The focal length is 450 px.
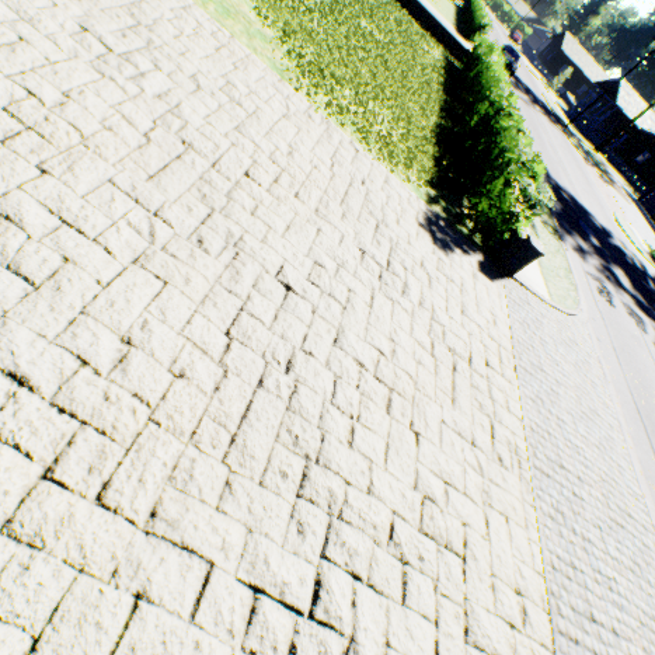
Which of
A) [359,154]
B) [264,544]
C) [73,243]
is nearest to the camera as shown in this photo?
[264,544]

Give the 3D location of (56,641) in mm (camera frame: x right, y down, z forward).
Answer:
(-1588, 1829, 2752)

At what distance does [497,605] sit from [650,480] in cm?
624

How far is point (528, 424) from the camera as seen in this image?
7.49 m

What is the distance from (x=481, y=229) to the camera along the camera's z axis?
10.4 m

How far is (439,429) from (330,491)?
83.7 inches

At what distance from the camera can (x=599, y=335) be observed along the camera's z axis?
1249 cm

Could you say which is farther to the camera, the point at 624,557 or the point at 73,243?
the point at 624,557

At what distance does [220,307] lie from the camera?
481cm

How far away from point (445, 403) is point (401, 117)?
30.4 ft

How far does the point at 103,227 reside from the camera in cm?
442

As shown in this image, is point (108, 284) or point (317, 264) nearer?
point (108, 284)

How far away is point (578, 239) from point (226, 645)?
1929cm

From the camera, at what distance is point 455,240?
9905 mm

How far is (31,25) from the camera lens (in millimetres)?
5287

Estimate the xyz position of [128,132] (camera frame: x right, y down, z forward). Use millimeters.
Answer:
(-2445, -2404, 5347)

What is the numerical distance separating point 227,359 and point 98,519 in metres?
1.77

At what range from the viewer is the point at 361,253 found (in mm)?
7172

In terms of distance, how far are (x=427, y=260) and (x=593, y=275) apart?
1092cm

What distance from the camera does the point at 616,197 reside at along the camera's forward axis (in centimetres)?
3659

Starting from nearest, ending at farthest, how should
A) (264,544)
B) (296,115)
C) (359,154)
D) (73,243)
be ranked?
(264,544), (73,243), (296,115), (359,154)

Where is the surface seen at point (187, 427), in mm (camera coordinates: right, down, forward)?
(-1203, 839, 3905)
